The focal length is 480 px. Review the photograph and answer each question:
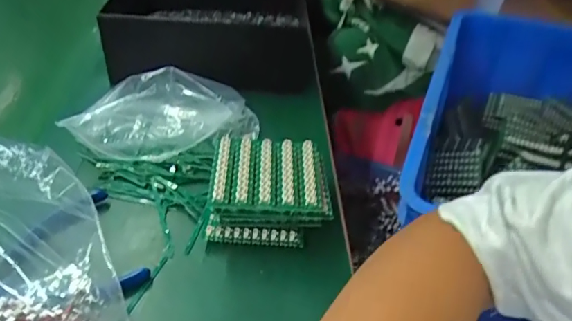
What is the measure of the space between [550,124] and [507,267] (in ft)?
2.302

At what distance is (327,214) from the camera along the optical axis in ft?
1.248

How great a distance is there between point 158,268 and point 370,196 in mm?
598

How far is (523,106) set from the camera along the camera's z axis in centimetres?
92.3

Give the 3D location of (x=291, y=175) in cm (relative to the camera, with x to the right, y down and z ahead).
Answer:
(0.4, 1.2, 38.9)

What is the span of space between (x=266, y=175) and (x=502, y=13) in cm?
99.7

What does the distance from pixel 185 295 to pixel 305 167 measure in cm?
13.9

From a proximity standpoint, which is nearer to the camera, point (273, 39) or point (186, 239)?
point (186, 239)

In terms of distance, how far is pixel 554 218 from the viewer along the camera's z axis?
266 millimetres

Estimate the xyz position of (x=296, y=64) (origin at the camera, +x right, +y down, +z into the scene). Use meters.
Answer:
(0.014, -0.129, 0.641)

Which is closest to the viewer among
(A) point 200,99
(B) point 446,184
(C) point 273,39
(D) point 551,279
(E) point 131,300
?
(D) point 551,279

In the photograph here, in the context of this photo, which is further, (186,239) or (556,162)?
(556,162)

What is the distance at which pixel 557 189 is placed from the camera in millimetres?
275

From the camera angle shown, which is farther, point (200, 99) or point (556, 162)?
point (556, 162)

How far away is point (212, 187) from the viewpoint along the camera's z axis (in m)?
0.373

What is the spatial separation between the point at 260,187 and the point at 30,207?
0.546 ft

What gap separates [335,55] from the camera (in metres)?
1.098

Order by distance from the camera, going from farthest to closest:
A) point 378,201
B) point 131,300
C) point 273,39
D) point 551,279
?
point 378,201 → point 273,39 → point 131,300 → point 551,279

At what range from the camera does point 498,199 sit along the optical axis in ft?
0.949

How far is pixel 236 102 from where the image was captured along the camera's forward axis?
0.512m

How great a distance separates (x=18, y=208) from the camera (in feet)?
1.095

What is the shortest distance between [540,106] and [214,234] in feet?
2.526

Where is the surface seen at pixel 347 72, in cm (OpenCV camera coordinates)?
(14.6, -20.9, 113.5)
